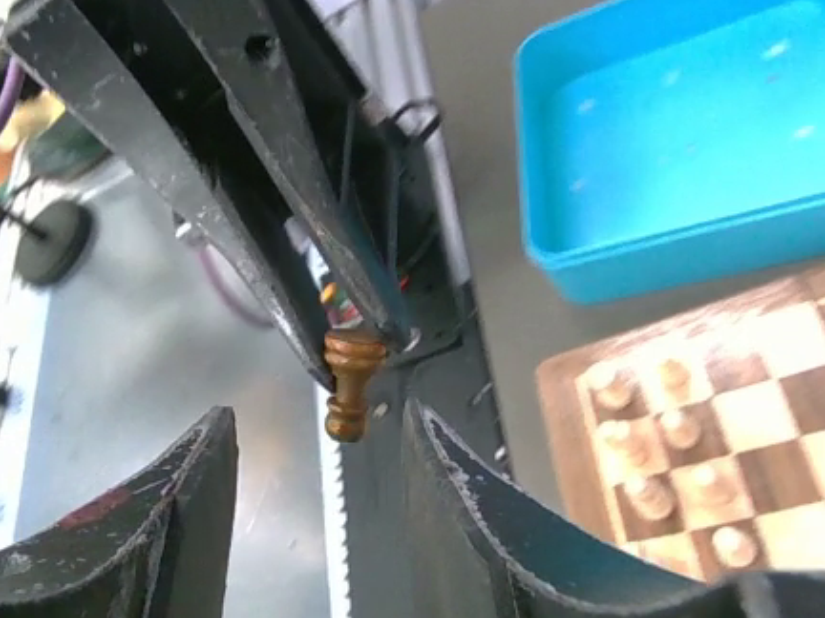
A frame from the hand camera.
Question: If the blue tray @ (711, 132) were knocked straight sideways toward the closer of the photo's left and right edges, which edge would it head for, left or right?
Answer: right

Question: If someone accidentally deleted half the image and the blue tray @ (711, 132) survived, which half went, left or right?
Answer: left

